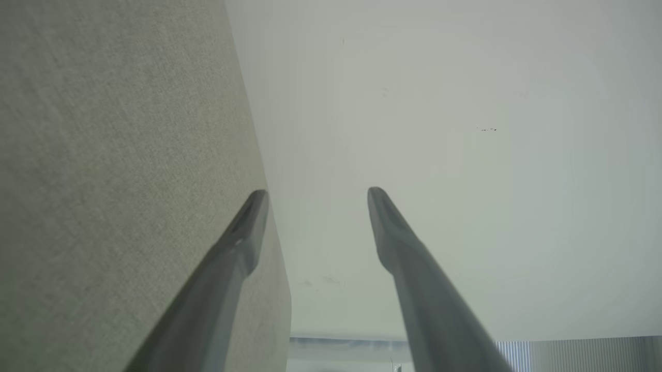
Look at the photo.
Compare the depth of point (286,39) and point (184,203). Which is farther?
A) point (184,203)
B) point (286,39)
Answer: B)
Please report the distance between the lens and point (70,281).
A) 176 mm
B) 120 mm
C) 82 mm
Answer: B)
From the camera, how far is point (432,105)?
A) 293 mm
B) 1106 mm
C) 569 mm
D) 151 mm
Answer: C)
